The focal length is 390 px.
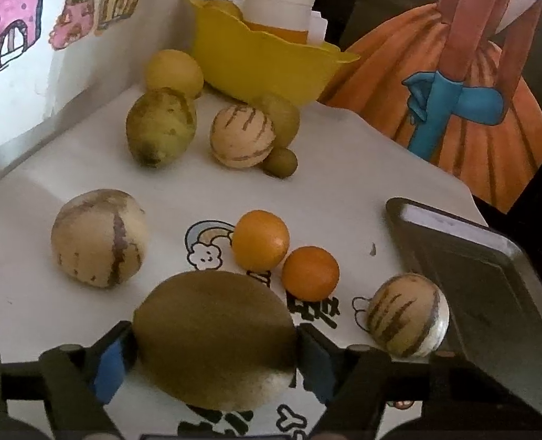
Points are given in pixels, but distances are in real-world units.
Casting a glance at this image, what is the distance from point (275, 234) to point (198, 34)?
0.984 ft

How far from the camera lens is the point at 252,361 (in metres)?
0.126

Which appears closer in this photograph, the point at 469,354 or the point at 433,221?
the point at 469,354

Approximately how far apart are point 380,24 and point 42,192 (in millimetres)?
724

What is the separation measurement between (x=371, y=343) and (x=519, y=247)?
0.297 meters

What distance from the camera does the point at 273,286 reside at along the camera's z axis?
0.224 m

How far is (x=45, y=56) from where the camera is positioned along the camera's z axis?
176 mm

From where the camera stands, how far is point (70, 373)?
0.252ft

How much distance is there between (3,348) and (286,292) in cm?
15.4

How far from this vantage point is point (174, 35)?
42.6cm

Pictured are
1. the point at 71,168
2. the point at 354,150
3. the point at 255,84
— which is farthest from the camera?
the point at 354,150

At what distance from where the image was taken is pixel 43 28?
0.536ft

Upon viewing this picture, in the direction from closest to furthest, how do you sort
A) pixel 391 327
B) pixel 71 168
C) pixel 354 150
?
pixel 391 327 < pixel 71 168 < pixel 354 150

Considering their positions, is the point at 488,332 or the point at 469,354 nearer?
the point at 469,354

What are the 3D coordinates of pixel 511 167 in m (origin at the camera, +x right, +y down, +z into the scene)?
(0.600, -0.134, 0.824)

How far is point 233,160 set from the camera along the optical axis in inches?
11.71

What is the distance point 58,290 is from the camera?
15.7cm

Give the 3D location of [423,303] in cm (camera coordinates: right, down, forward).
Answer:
(8.6, 4.5, 20.2)

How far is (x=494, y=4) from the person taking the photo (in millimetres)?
631

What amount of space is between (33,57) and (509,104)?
0.909m

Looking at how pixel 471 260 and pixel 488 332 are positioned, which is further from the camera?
pixel 471 260

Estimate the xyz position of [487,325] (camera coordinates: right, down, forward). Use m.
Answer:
(0.186, 0.085, 0.284)

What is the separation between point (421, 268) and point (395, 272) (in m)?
0.037
